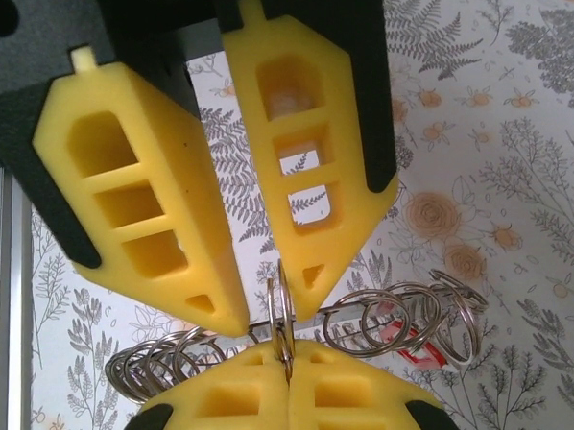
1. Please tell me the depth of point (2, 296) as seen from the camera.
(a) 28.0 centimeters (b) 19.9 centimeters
a
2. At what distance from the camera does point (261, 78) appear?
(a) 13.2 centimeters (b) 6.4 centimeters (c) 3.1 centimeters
b
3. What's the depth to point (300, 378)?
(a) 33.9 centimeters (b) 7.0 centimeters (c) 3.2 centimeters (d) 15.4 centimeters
b
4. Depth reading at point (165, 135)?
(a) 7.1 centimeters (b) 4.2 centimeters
a
